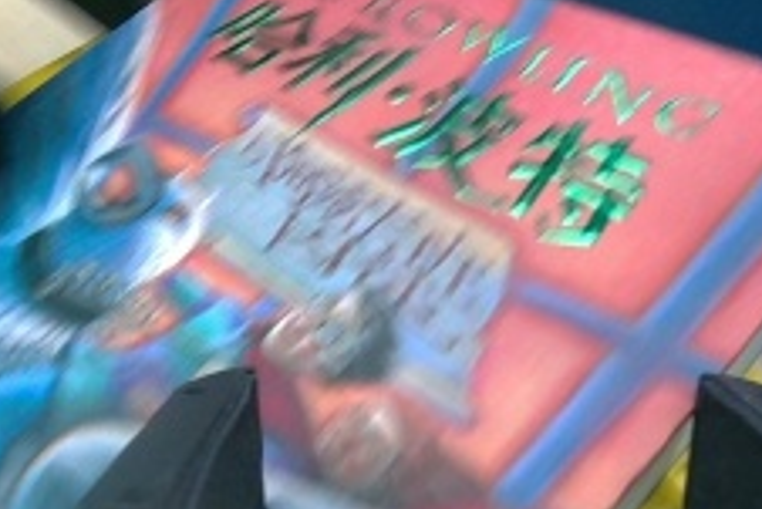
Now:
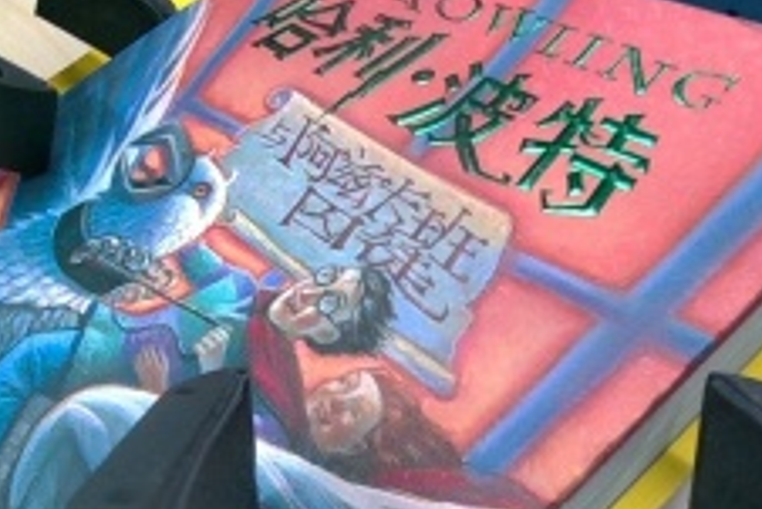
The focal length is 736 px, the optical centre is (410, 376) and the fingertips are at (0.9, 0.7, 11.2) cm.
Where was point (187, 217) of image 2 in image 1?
[161, 243]
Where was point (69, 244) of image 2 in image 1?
[32, 274]
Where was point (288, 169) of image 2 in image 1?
[266, 191]
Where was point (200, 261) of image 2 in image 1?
[183, 290]
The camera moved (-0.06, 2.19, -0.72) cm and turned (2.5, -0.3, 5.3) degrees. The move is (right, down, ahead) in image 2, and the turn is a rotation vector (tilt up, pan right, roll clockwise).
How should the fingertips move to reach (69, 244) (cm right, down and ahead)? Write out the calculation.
Same point in image 1: (32, 274)
Lens distortion: small
Without the rotation = (32, 274) rotated by (-2.5, 0.3, -5.3) degrees = (32, 342)
Shift in y = 342 − 244 = 98 px
Pixels from centre = 342 − 376 = -34 px
Depth = (focal length × move down − pixels from centre × move ahead) ÷ shift = (736 × 2.19 − (-34) × (-0.72)) ÷ 98 = (1611.84 − 24.48) ÷ 98 = 1587.36 ÷ 98 = 16.2 cm
Right of the camera = (x − centre x) × depth ÷ focal length = (69 − 410) × 16.2 ÷ 736 = -7.5 cm
Down from the camera = (y − centre y) × depth ÷ focal length = (244 − 376) × 16.2 ÷ 736 = -2.9 cm
From the fingertips = (right, down, depth) − fingertips = (-7.5, -2.9, 16.2) − (0.9, 0.7, 11.2) = (-8.4, -3.6, 5.0) cm
Is that point where the fingertips would close? no
